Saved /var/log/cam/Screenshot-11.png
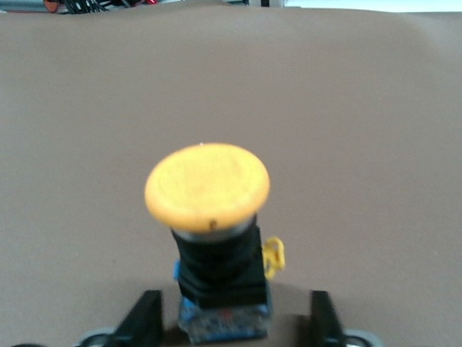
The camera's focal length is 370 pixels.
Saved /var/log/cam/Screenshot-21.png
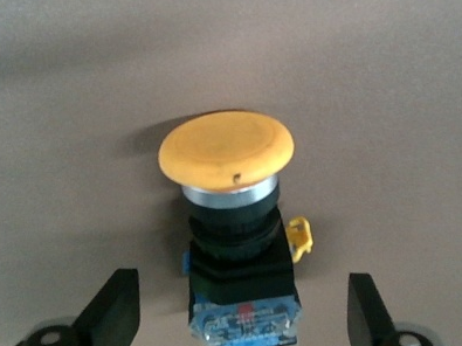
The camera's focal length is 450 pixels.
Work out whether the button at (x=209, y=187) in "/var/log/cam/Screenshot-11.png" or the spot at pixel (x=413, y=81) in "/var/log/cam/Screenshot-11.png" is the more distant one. The spot at pixel (x=413, y=81) in "/var/log/cam/Screenshot-11.png".
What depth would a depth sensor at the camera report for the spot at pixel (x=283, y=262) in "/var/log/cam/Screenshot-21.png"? 14.3 cm.
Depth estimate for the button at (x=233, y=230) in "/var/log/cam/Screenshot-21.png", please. 13.8 cm.
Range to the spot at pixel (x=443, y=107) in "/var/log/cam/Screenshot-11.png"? 27.2 cm.
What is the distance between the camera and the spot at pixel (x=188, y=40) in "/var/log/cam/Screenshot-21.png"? 13.3 cm.
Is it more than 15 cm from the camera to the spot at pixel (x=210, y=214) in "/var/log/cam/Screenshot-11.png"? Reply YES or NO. NO.
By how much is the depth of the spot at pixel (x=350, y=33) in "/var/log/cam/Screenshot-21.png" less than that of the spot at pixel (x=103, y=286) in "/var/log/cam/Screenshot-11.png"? 4.2 cm.
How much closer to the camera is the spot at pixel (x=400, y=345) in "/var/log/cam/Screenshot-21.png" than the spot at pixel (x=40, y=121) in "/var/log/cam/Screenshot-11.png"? 20.2 cm.
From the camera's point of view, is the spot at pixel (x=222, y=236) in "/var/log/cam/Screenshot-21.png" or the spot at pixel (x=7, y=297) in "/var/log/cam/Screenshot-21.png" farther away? The spot at pixel (x=7, y=297) in "/var/log/cam/Screenshot-21.png".
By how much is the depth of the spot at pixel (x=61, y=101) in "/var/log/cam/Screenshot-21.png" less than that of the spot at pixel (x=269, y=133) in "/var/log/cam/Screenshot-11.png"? 12.6 cm.
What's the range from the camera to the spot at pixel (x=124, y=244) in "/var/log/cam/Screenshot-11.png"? 19.6 cm.
